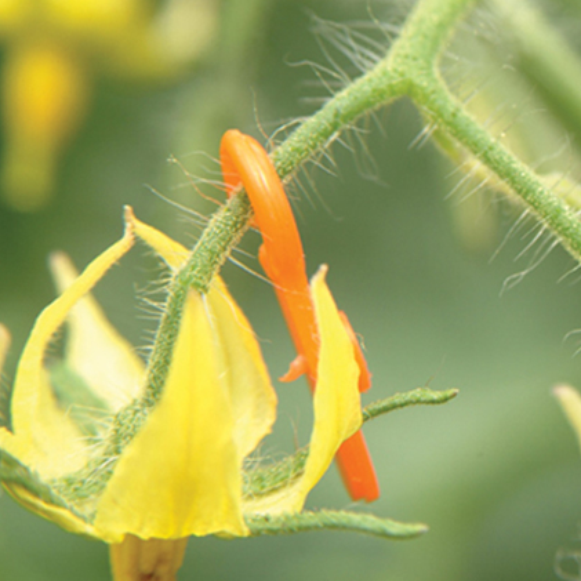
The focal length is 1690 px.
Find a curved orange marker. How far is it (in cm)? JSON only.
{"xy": [293, 287], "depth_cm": 8.4}
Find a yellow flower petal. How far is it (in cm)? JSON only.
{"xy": [36, 392], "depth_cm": 8.5}
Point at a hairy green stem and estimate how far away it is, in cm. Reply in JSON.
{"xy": [577, 244], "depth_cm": 8.4}
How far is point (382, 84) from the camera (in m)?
0.088
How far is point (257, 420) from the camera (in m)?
0.087
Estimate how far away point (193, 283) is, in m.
0.081
